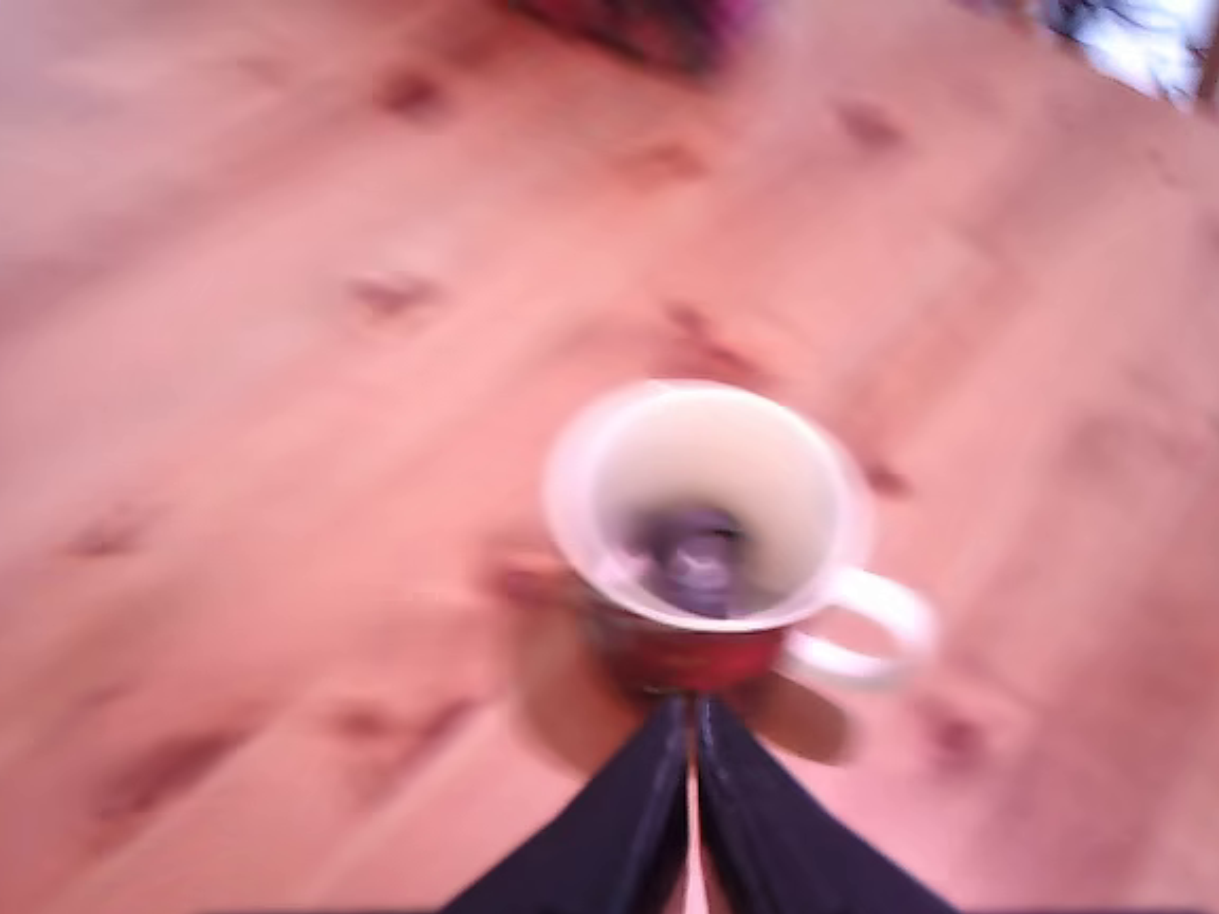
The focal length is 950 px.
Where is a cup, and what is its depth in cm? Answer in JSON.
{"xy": [659, 445], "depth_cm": 28.6}
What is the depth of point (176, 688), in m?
0.30
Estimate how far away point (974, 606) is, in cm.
34.5
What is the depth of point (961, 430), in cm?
39.4
